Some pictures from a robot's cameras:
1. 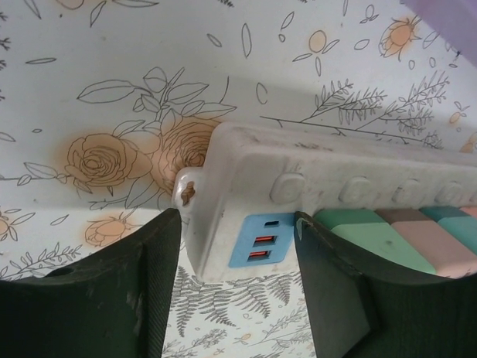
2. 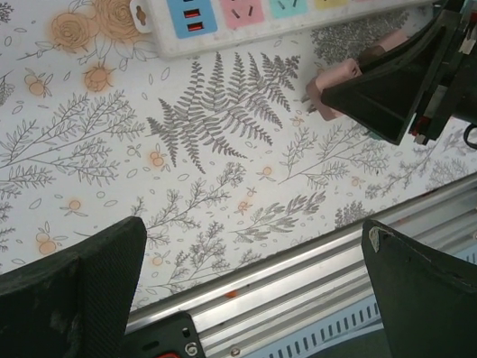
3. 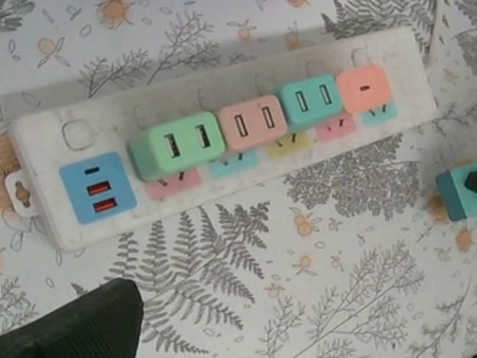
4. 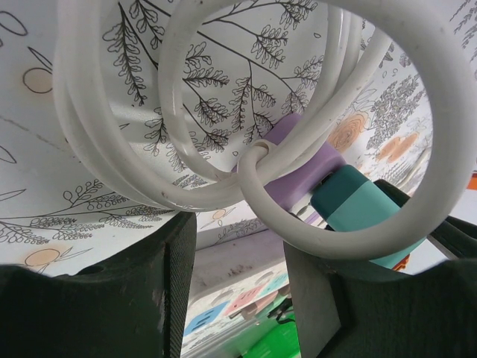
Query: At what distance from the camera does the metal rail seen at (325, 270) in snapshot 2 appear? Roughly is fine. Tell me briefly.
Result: About 40 cm.
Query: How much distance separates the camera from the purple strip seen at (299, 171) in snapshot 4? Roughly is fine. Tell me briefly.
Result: Roughly 13 cm.
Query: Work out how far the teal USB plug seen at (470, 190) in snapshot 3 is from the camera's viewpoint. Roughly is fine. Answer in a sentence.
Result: The depth is 43 cm.
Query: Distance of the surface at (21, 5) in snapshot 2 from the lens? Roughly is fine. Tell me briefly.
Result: 27 cm or so.
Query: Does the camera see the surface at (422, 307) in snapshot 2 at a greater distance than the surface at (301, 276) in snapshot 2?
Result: Nope.
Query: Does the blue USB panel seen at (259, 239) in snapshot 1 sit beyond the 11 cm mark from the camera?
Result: Yep.
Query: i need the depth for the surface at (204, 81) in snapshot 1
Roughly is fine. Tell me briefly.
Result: About 13 cm from the camera.
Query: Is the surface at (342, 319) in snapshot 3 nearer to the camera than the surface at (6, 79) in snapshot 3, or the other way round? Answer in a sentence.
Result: The surface at (6, 79) in snapshot 3 is nearer.
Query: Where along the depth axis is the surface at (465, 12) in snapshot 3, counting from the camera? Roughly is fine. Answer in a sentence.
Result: The camera is 51 cm from the surface at (465, 12) in snapshot 3.
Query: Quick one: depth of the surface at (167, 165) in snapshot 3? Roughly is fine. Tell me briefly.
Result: Around 30 cm.
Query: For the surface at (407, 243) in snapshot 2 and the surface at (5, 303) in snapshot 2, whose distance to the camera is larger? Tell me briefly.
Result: The surface at (407, 243) in snapshot 2.
